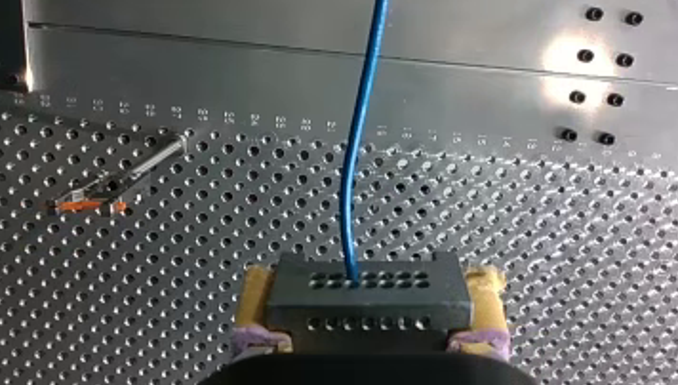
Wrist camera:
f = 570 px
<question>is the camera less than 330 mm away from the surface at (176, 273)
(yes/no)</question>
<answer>no</answer>
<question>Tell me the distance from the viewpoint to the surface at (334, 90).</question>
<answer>443 mm</answer>
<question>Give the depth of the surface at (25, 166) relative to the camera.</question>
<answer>467 mm</answer>
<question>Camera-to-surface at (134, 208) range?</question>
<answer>475 mm</answer>
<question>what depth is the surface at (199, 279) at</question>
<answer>491 mm</answer>
